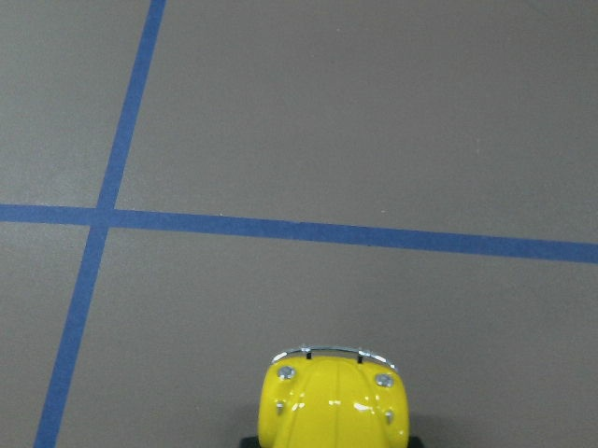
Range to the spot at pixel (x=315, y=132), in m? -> 0.237
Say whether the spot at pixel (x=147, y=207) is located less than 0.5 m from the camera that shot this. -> yes
